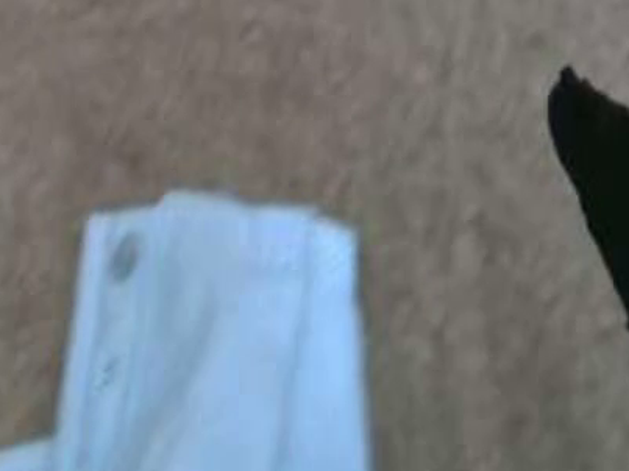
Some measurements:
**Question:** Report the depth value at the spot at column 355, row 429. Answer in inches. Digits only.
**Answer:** 5.0

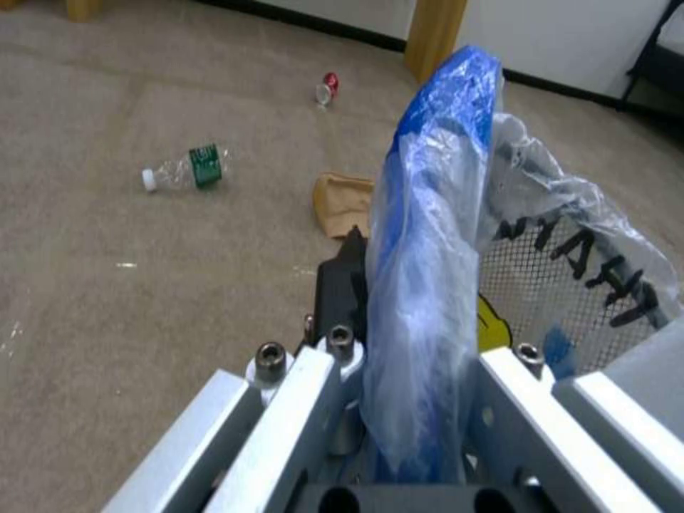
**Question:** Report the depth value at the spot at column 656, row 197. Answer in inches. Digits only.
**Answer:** 56.6

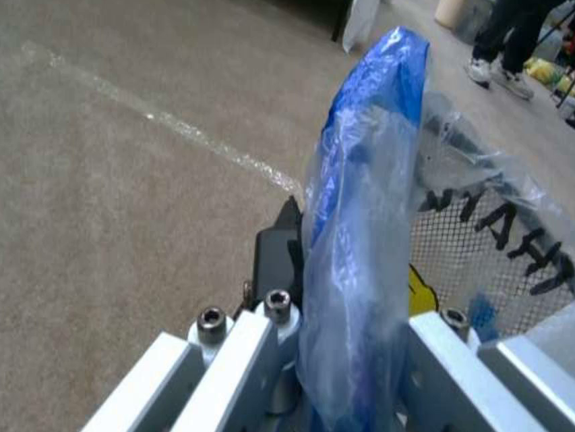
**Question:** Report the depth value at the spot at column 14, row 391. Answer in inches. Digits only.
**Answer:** 13.6

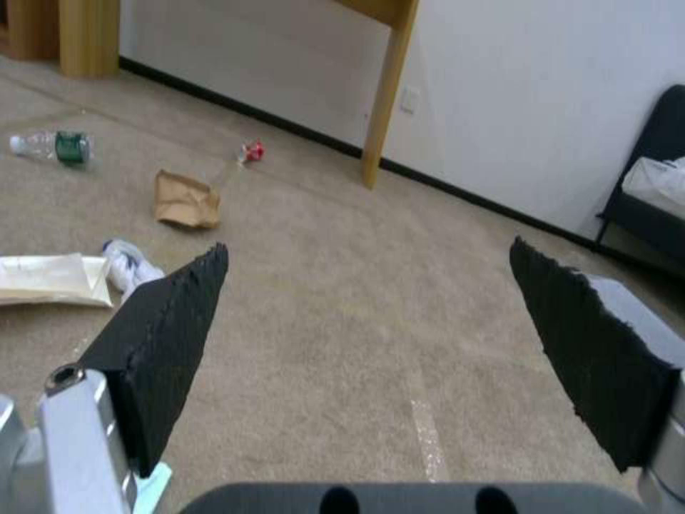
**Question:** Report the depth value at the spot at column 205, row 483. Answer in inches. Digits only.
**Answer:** 16.5

